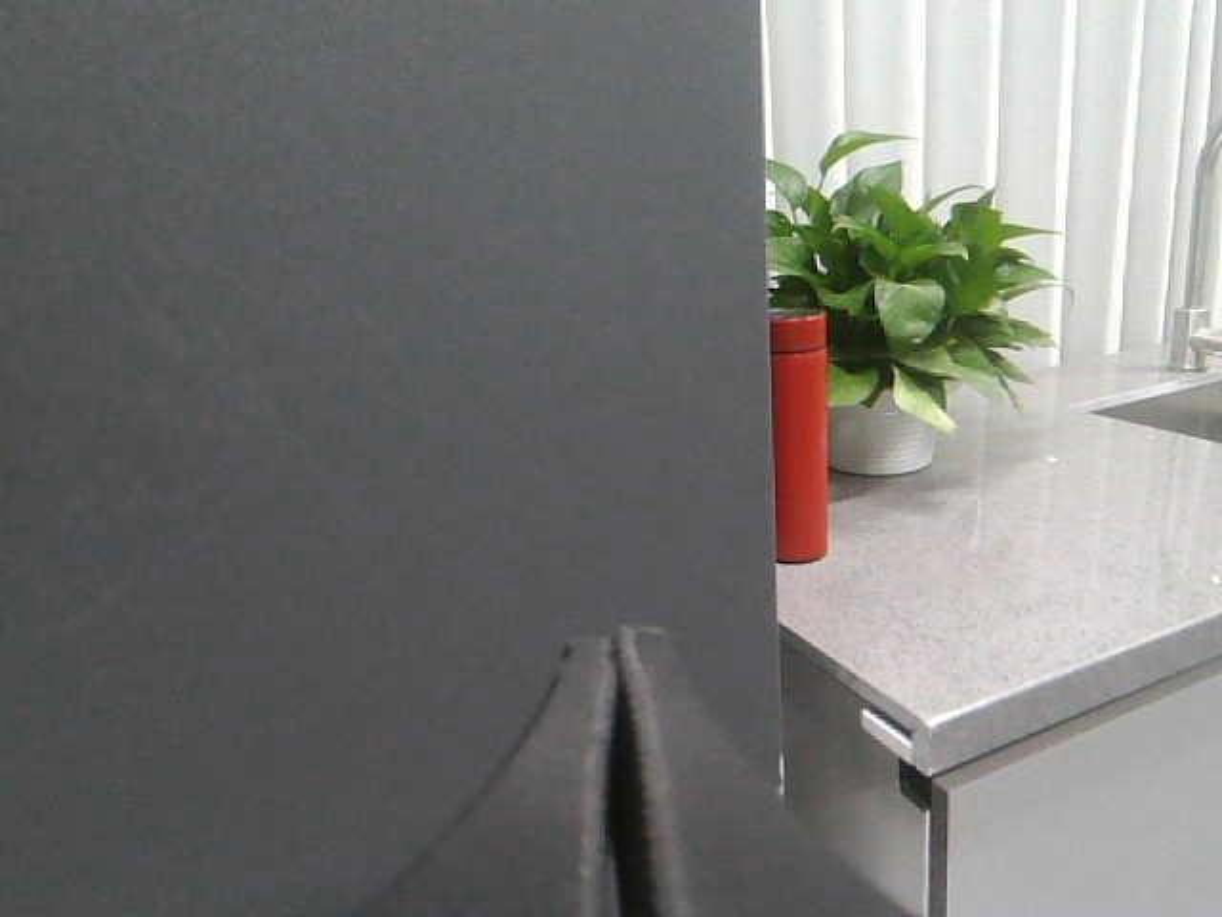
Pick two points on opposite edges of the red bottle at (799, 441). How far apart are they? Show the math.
Physical size: about 21.9 cm
Edges: (799, 314), (799, 562)
Size in the image = 562 - 314 = 248 px
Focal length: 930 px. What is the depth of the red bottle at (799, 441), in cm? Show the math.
Distance = focal length * physical size / size in the image = 930 * 21.9 / 248 = 82.1 cm
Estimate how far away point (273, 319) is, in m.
0.383
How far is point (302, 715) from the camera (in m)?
0.427
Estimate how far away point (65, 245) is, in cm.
34.8
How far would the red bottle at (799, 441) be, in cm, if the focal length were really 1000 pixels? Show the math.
Distance = focal length * physical size / size in the image = 1000 * 21.9 / 248 = 88.3 cm
